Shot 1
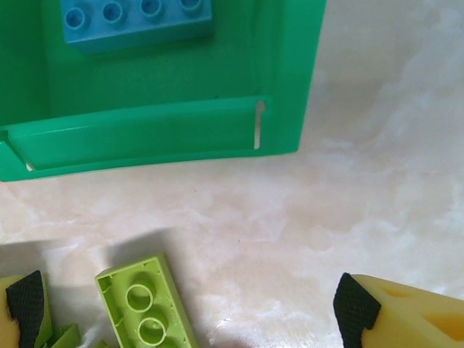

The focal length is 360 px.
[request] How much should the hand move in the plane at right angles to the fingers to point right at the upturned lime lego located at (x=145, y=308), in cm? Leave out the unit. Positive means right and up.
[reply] -1.8, -5.6
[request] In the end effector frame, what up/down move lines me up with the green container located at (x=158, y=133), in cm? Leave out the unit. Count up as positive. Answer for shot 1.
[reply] +2.6
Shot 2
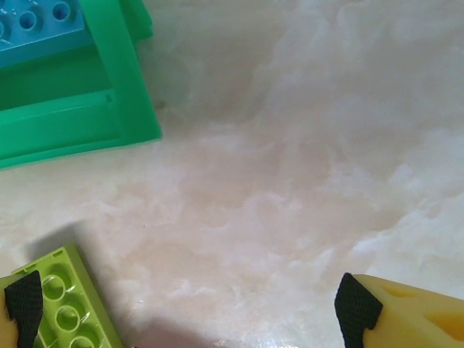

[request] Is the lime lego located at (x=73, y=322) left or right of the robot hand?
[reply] left
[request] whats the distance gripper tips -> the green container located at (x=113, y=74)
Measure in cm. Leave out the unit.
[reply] 7.3
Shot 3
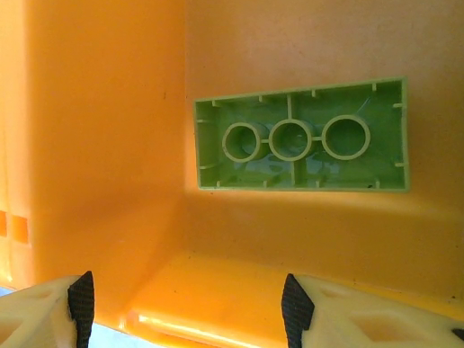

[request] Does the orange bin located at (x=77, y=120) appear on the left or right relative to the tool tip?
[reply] left
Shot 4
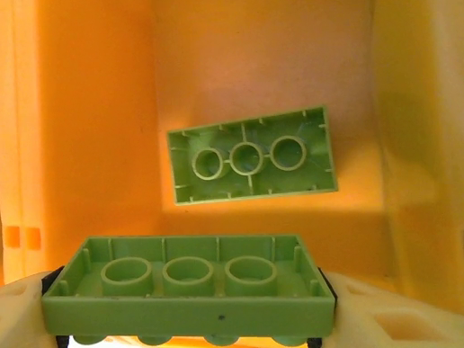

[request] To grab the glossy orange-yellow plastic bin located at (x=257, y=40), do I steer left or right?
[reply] right
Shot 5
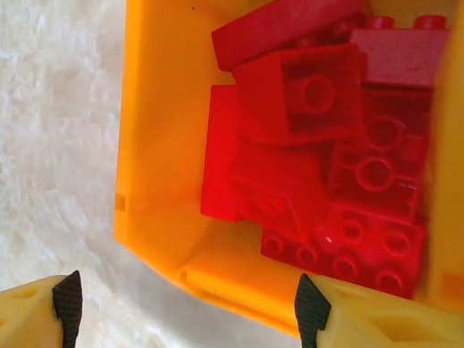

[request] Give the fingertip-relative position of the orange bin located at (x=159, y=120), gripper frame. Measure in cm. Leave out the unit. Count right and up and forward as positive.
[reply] -1.2, +2.1, +7.8
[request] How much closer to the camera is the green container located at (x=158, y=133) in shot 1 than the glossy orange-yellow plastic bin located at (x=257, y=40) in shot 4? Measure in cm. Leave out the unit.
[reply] 3.4
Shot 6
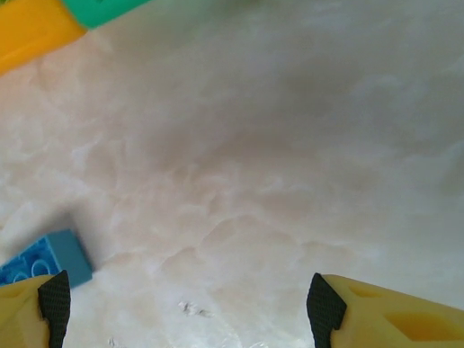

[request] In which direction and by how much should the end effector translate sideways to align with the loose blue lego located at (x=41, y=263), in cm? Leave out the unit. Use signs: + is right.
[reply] -7.7
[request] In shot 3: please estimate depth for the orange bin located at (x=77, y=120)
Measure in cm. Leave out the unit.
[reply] 9.7
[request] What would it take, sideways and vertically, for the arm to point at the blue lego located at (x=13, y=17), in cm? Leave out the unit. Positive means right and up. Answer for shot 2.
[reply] -7.8, +6.1
